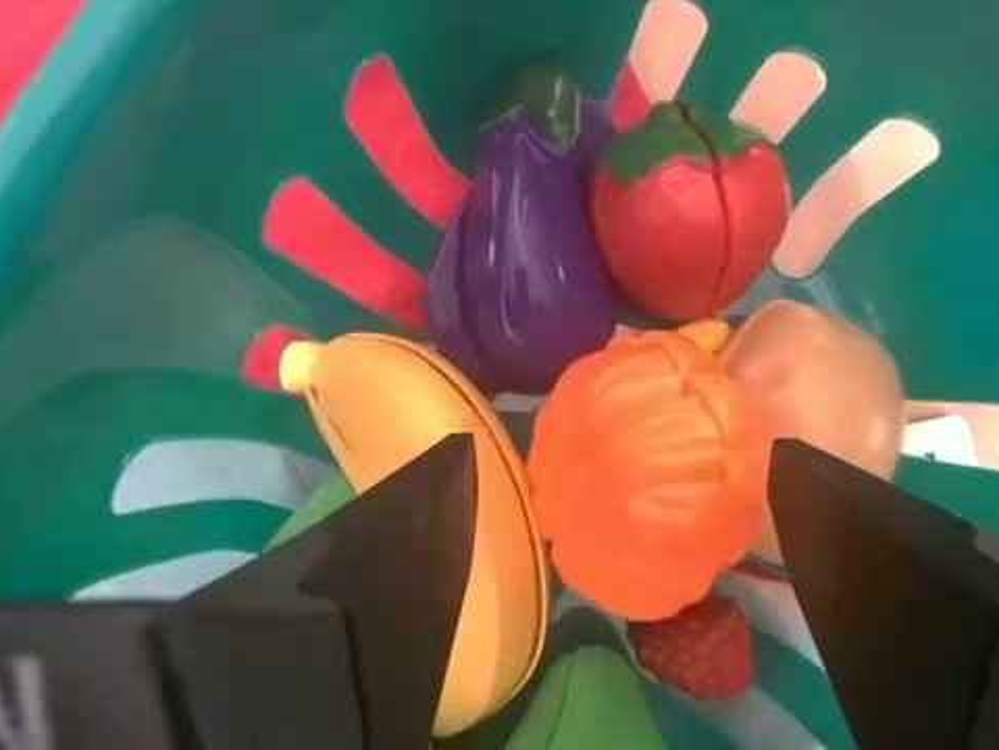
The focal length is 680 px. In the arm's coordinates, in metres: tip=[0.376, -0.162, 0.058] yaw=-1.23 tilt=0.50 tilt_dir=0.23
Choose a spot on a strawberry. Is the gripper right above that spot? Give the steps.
Strawberry: at (687, 207)
Where the gripper would land: (616, 483)
Offset right in the picture ≈ 0.017 m
Offset up in the picture ≈ 0.057 m
Picture right, in the arm's axes = (cos(yaw), sin(yaw)) = (cos(-1.23), sin(-1.23)) = (0.334, -0.942)
Picture up, in the arm's axes = (-sin(yaw), cos(yaw)) = (0.942, 0.334)
Move = offset right × picture right + offset up × picture up = 0.017 × (0.334, -0.942) + 0.057 × (0.942, 0.334) = (0.059, 0.003) m
Goal = tip + move = (0.376, -0.162) + (0.059, 0.003) = (0.435, -0.159) m
Distance to move = √(0.059² + 0.003²) = 0.059 m
Lined up (within 0.02 m)? 0.059 ≥ 0.02, so no
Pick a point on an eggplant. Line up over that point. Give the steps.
Eggplant: at (504, 232)
Where the gripper would land: (616, 483)
Offset right in the picture ≈ -0.021 m
Offset up in the picture ≈ 0.052 m
Picture right, in the arm's axes = (cos(yaw), sin(yaw)) = (cos(-1.23), sin(-1.23)) = (0.334, -0.942)
Picture up, in the arm's axes = (-sin(yaw), cos(yaw)) = (0.942, 0.334)
Move = offset right × picture right + offset up × picture up = -0.021 × (0.334, -0.942) + 0.052 × (0.942, 0.334) = (0.042, 0.037) m
Goal = tip + move = (0.376, -0.162) + (0.042, 0.037) = (0.418, -0.125) m
Distance to move = √(0.042² + 0.037²) = 0.056 m
Lined up to begin with (within 0.02 m)? 0.056 ≥ 0.02, so no
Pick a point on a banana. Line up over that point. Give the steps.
Banana: at (502, 559)
Where the gripper would land: (616, 483)
Offset right in the picture ≈ -0.021 m
Offset up in the picture ≈ -0.016 m
Picture right, in the arm's axes = (cos(yaw), sin(yaw)) = (cos(-1.23), sin(-1.23)) = (0.334, -0.942)
Picture up, in the arm's axes = (-sin(yaw), cos(yaw)) = (0.942, 0.334)
Move = offset right × picture right + offset up × picture up = -0.021 × (0.334, -0.942) + (-0.016) × (0.942, 0.334) = (-0.022, 0.014) m
Goal = tip + move = (0.376, -0.162) + (-0.022, 0.014) = (0.354, -0.148) m
Distance to move = √((-0.022)² + 0.014²) = 0.026 m
Lined up to begin with (within 0.02 m)? 0.026 ≥ 0.02, so no
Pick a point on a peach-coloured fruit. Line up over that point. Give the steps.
Peach-coloured fruit: at (827, 386)
Where the gripper would land: (616, 483)
Offset right in the picture ≈ 0.046 m
Offset up in the picture ≈ 0.020 m
Picture right, in the arm's axes = (cos(yaw), sin(yaw)) = (cos(-1.23), sin(-1.23)) = (0.334, -0.942)
Picture up, in the arm's axes = (-sin(yaw), cos(yaw)) = (0.942, 0.334)
Move = offset right × picture right + offset up × picture up = 0.046 × (0.334, -0.942) + 0.020 × (0.942, 0.334) = (0.034, -0.037) m
Goal = tip + move = (0.376, -0.162) + (0.034, -0.037) = (0.410, -0.199) m
Distance to move = √(0.034² + (-0.037)²) = 0.050 m
Lined up to begin with (within 0.02 m)? 0.050 ≥ 0.02, so no
